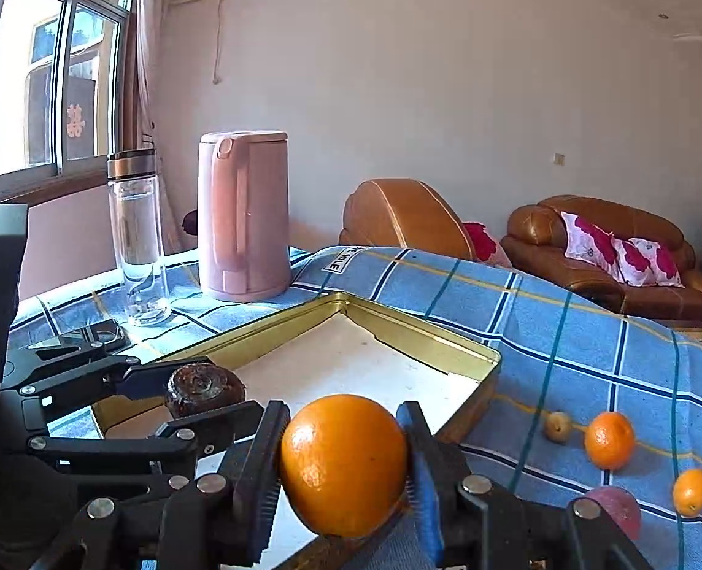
1. The spot at (486,503) vs the spot at (572,130), which is nearer the lens? Return JSON.
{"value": "spot at (486,503)"}
2. What's the distance from my viewpoint to the spot at (232,479) in m? Return JSON.
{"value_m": 0.08}
3. Next: the spot at (167,173) or the spot at (375,252), which is closer to the camera? Return JSON.
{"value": "spot at (375,252)"}
4. i need the depth for the spot at (180,145)
Report lengths in m. Return JSON.
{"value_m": 2.31}
5. What distance separates the spot at (260,100) from the camera in m? Return JSON.
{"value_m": 2.25}
6. Now find how far the spot at (167,173) is from the spot at (572,130). Report lengths in m. Return JSON.
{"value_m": 3.04}
